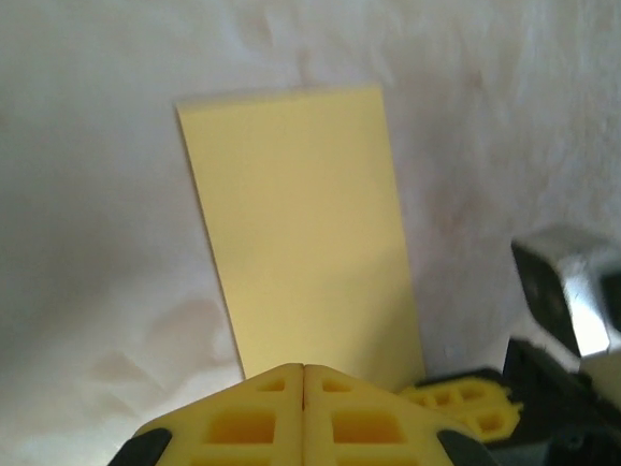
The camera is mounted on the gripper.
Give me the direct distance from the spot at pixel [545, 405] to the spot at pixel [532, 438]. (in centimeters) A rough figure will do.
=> Just about 2 cm.
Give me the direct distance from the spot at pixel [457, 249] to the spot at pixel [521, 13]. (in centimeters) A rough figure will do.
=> Just about 17 cm.
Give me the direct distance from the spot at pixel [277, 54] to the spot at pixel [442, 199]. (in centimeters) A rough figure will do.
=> Just about 12 cm.
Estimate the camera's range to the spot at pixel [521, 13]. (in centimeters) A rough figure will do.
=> Its depth is about 28 cm.
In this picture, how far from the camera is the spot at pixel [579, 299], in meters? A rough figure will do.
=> I'd say 0.15 m.
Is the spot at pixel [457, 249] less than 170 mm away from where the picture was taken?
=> Nope.
